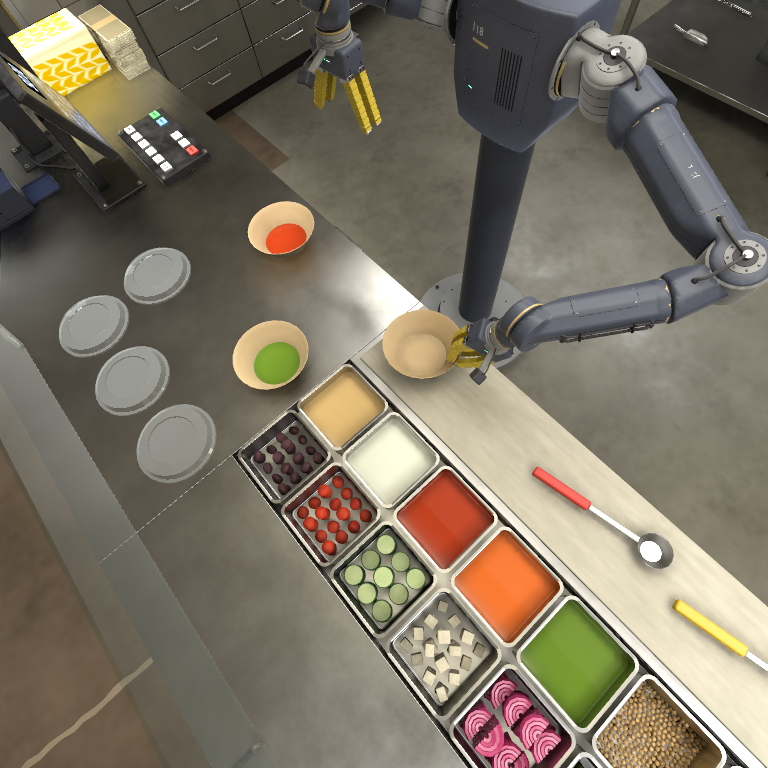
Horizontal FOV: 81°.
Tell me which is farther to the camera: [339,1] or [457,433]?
[457,433]

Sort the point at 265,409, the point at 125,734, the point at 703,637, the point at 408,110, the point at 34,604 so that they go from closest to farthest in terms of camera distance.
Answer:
1. the point at 703,637
2. the point at 265,409
3. the point at 125,734
4. the point at 34,604
5. the point at 408,110

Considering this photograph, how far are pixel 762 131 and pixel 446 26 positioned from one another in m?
2.497

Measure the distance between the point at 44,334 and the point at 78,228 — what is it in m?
0.382

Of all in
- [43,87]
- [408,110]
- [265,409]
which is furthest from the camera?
[408,110]

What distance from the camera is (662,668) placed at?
0.840 meters

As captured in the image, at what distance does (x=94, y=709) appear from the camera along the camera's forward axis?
5.388 feet

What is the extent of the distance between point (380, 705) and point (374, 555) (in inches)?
10.63

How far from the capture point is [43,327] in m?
1.268

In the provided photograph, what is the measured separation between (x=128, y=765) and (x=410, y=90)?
360.5 centimetres

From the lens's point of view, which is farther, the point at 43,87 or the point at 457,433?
the point at 43,87

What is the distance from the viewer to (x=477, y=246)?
1.548 metres

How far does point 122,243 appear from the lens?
1368 mm

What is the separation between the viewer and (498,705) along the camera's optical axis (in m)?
0.855

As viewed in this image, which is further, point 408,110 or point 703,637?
point 408,110

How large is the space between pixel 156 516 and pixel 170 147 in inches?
46.94

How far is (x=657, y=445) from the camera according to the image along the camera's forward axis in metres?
1.848

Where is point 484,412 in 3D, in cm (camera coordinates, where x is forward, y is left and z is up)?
(105.2, -23.7, -6.7)

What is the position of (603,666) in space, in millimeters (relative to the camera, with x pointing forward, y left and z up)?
(866, -426, -548)

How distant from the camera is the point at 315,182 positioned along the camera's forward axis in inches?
101.93

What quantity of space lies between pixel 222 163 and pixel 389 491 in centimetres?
119.9

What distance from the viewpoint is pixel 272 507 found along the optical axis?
102.6 centimetres

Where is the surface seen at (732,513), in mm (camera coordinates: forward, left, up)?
(1725, -1346, -500)
